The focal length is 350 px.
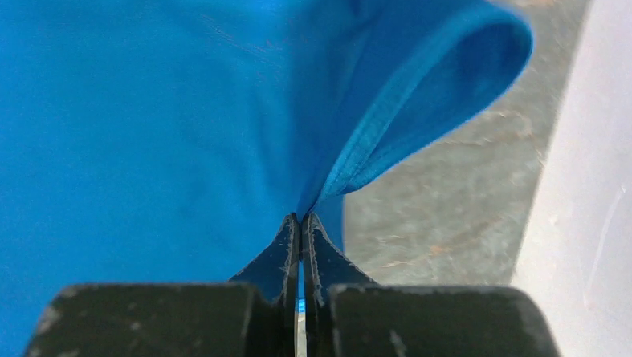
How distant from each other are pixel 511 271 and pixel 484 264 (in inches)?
1.60

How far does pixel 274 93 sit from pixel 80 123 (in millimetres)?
110

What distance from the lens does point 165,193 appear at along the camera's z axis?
21.4 cm

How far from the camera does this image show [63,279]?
0.698 ft

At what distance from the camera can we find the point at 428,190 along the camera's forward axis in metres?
0.283

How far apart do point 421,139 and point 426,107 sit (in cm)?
1.8

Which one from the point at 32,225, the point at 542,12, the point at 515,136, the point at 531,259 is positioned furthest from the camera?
the point at 531,259

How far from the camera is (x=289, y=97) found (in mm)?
220

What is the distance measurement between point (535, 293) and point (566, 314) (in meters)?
0.032

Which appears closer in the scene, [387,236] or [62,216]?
[62,216]

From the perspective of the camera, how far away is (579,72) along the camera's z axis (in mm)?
287

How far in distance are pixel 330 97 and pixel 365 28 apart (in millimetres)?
46

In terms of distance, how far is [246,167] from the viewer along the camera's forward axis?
0.226 m

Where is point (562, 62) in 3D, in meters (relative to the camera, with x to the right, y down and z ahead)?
(0.196, -0.092, 0.281)

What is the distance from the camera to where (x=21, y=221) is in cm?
19.3

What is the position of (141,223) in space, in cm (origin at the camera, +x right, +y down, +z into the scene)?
(-11.1, 2.9, 21.6)

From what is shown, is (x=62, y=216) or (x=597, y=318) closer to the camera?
(x=62, y=216)

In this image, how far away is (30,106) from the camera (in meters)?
0.175

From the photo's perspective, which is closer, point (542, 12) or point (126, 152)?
point (126, 152)

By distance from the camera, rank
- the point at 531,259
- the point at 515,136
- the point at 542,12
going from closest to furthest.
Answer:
the point at 542,12 < the point at 515,136 < the point at 531,259

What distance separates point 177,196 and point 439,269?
238mm

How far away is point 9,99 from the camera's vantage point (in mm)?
171

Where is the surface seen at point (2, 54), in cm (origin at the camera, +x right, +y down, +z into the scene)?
(-15.3, -6.0, 16.4)
